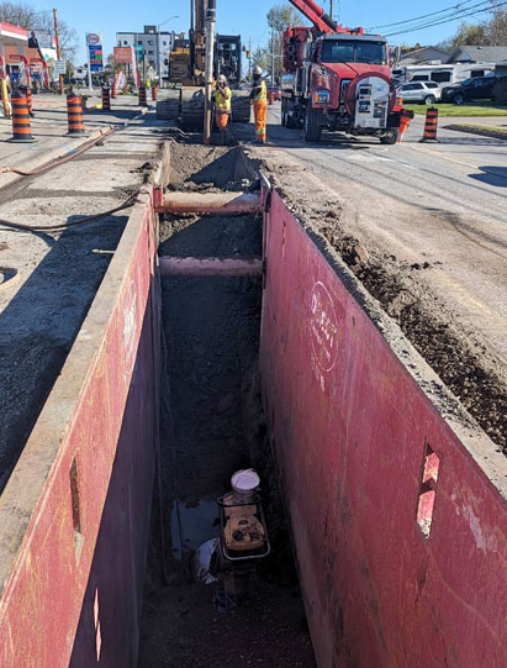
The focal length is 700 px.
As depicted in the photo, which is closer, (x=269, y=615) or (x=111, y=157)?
(x=269, y=615)

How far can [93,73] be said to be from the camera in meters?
68.8

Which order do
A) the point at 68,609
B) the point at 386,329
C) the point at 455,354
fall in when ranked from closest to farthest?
the point at 68,609
the point at 386,329
the point at 455,354

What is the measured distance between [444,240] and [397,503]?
5534mm

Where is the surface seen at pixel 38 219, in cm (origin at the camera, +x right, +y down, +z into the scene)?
(-301, -161, 986)

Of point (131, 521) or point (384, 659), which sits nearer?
point (384, 659)

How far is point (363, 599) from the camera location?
408 centimetres

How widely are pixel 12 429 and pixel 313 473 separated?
2.42 metres

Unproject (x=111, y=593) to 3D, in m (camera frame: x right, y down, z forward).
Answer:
(-0.88, 1.60, 4.39)

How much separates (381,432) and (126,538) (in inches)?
92.5

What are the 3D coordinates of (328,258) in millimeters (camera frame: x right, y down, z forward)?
(613, -613, 5677)

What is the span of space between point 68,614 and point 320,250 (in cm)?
365

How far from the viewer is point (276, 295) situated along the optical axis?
8.14 m

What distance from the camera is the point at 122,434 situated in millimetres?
5165

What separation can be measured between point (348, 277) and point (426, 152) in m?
14.6

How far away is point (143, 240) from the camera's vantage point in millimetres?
7965

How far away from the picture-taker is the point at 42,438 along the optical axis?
3188 mm

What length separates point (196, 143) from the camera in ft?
68.0

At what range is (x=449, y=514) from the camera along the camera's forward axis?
2.79 metres

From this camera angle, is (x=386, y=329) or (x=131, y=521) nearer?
(x=386, y=329)

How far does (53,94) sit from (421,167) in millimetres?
41523

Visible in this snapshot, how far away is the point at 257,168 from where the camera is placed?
13.8 meters

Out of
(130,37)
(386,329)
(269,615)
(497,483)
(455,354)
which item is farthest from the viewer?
(130,37)
